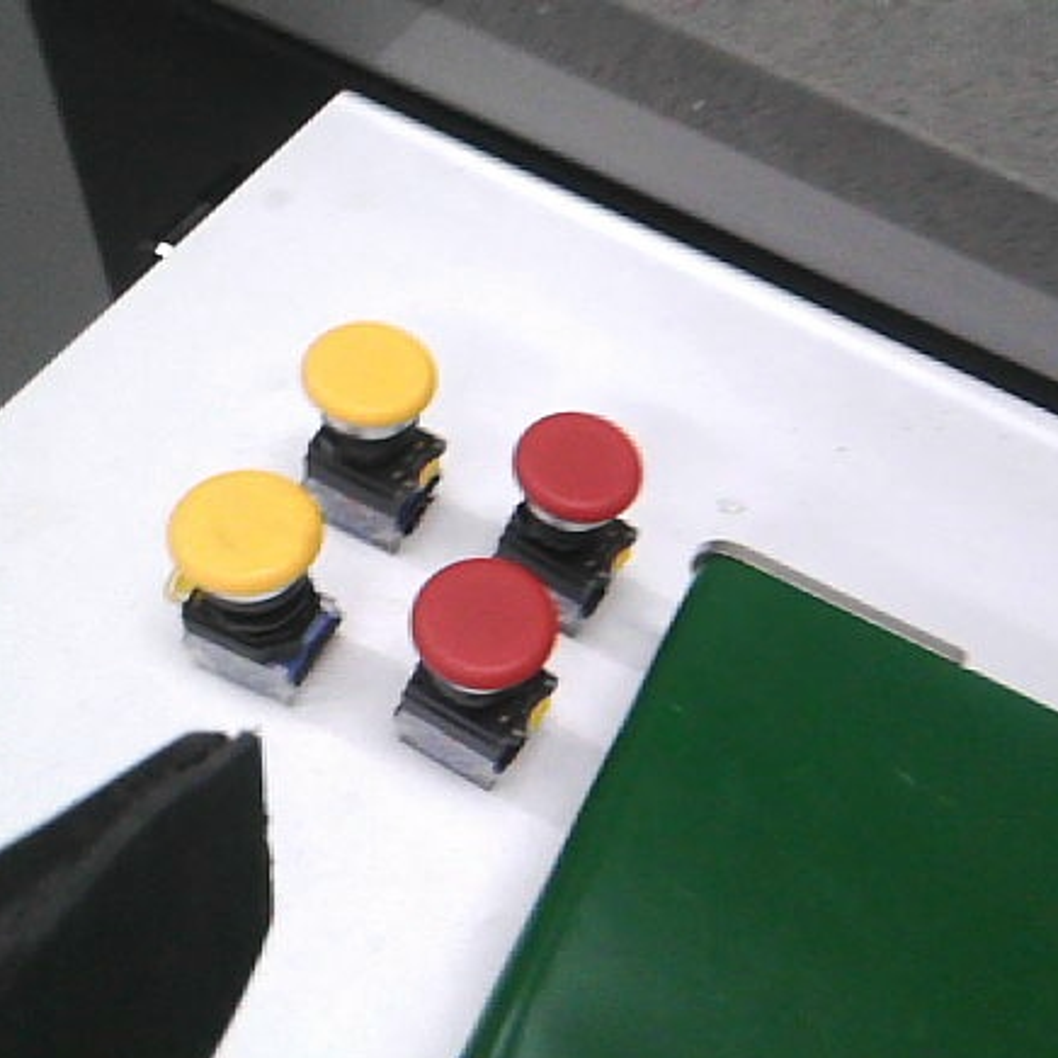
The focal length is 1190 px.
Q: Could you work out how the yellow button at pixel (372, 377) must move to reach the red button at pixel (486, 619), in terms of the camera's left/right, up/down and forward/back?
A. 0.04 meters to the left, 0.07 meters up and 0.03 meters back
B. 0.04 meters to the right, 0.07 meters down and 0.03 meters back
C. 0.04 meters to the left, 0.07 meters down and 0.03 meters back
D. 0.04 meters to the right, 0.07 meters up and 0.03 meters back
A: B. 0.04 meters to the right, 0.07 meters down and 0.03 meters back
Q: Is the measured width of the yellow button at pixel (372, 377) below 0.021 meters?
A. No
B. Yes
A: A. No
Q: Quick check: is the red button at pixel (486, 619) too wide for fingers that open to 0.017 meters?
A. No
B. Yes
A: B. Yes
